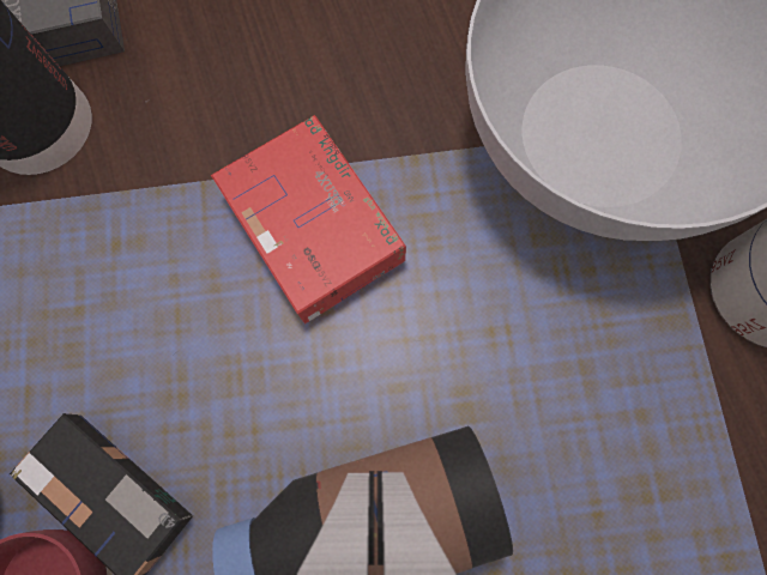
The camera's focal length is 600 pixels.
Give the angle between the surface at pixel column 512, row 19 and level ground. 63 deg
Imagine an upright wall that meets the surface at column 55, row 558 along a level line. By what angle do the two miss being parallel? 90 deg
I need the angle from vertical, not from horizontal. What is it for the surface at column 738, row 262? 0 deg
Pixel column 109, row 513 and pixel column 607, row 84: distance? 28.6 cm
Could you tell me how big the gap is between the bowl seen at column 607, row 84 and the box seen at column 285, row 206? 4.8 cm
